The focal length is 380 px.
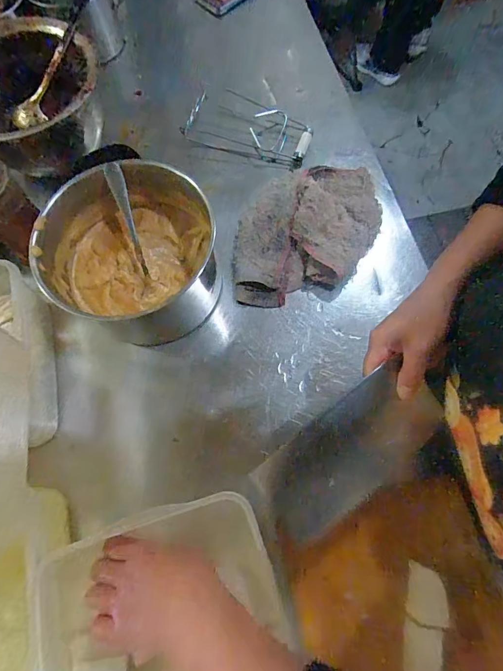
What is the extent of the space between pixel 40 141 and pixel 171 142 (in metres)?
0.180

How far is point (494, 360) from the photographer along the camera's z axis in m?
0.307

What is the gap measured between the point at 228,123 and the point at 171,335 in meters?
0.366

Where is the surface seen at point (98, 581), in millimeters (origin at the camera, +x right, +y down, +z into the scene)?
(-128, 207, 335)

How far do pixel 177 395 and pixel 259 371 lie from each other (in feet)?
0.346

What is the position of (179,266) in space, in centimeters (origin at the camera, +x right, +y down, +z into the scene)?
(-9.3, -9.0, 49.5)

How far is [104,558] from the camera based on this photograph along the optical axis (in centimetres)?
34.6

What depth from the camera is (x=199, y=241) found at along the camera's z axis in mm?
482

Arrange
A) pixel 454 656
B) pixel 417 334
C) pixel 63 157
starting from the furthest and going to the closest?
pixel 63 157, pixel 454 656, pixel 417 334

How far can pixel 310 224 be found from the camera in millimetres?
482

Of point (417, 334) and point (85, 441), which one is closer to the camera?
point (417, 334)

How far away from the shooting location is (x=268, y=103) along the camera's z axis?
2.075ft

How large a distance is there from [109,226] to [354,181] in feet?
1.143

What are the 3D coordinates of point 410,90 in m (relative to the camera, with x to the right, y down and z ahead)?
(0.219, -0.337, 0.497)

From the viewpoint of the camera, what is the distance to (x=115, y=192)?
445mm

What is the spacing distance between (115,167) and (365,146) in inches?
15.13

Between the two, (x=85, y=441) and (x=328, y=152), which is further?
(x=328, y=152)

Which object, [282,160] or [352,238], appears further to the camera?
[282,160]

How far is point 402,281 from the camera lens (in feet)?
1.615

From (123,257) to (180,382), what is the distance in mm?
173

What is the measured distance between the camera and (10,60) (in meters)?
0.508

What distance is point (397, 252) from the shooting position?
502mm

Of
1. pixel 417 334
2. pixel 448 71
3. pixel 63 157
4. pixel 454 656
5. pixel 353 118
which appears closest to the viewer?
pixel 417 334
